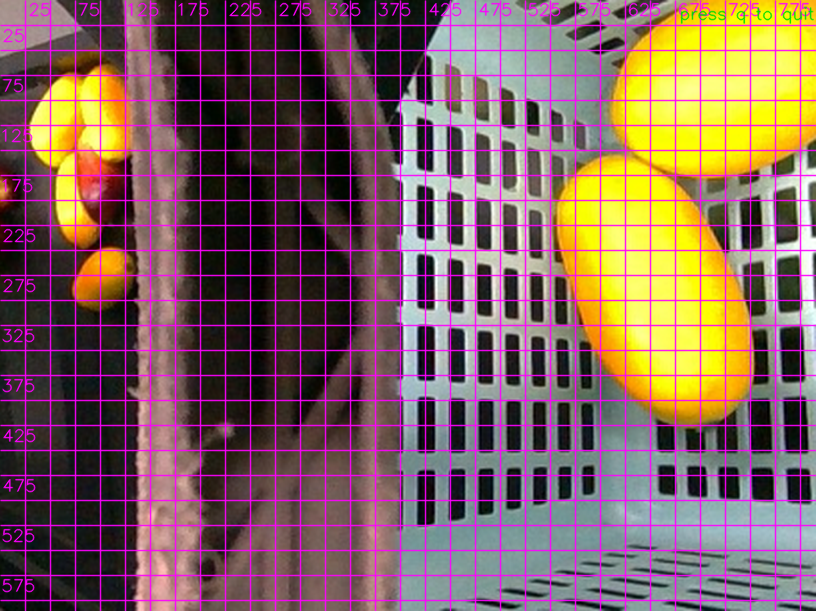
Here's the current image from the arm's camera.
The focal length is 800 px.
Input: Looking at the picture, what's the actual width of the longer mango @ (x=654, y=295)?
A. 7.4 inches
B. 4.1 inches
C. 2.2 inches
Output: C
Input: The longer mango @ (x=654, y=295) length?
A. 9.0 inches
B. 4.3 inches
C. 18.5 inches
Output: B
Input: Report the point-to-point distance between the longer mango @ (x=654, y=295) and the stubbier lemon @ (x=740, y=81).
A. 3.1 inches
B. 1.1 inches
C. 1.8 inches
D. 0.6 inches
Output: A
